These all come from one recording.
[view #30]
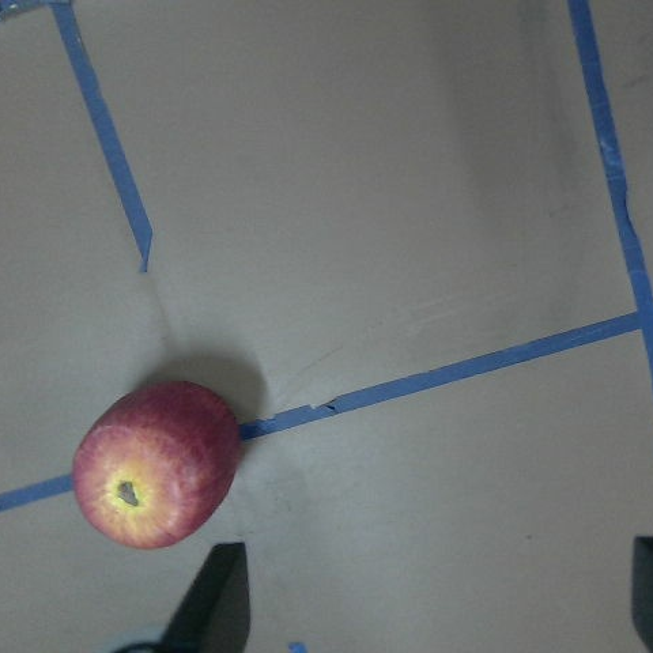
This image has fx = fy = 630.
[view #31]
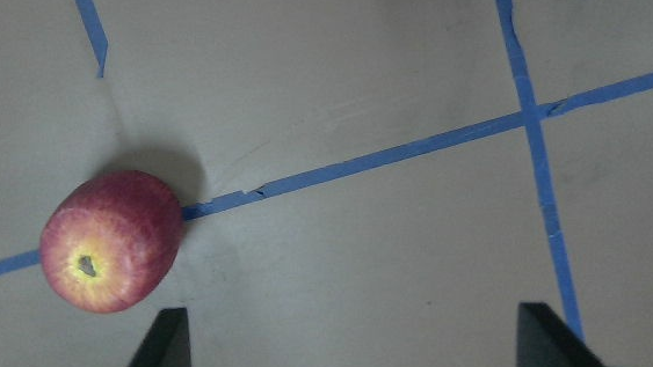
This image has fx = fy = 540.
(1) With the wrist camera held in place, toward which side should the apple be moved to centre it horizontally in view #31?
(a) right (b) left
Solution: (a)
